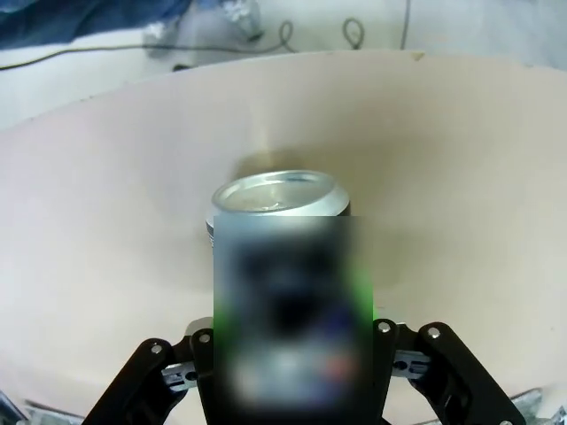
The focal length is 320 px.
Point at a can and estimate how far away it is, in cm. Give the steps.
Pixel: (279, 195)
Endpoints: (214, 210), (340, 187)
Span in pixels = √((340 - 214)² + (210 - 187)²) = 128 px
Physical span ≈ 4.4 cm
Distance = focal length × physical span / span in pixels = 320 × 4.4 / 128 = 11.0 cm
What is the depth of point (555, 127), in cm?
11.7
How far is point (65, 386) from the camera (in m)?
0.241
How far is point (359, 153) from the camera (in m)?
0.131
